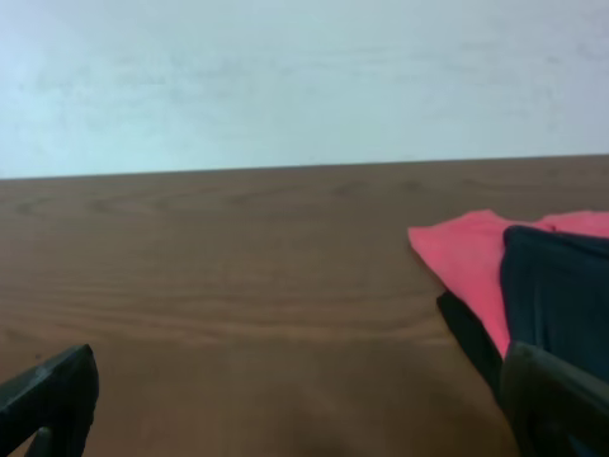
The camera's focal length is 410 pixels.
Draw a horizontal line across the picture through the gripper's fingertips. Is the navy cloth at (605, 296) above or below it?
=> above
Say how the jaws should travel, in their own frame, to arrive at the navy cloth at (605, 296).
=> right: 9.4 inches; down: 4.3 inches; forward: 7.6 inches
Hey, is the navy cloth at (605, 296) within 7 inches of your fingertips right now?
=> no
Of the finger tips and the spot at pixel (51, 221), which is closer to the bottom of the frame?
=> the finger tips
